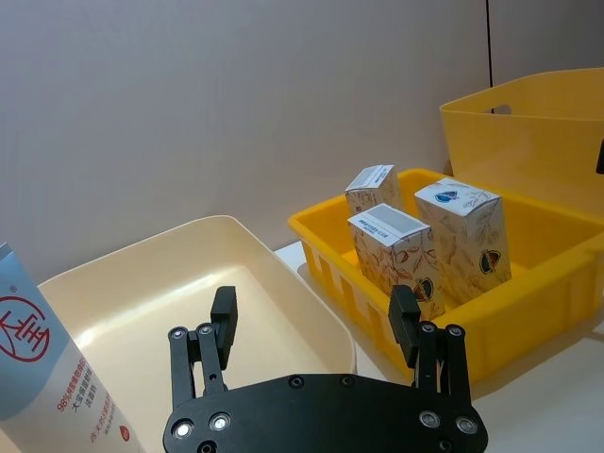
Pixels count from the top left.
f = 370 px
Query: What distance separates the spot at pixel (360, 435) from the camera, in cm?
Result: 11.2
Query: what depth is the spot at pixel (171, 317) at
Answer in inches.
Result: 16.7
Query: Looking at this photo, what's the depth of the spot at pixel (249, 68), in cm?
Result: 43.1
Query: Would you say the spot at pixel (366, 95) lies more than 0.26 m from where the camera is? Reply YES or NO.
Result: YES
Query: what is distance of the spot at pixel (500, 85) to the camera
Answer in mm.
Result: 542
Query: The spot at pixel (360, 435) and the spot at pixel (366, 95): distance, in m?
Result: 0.457
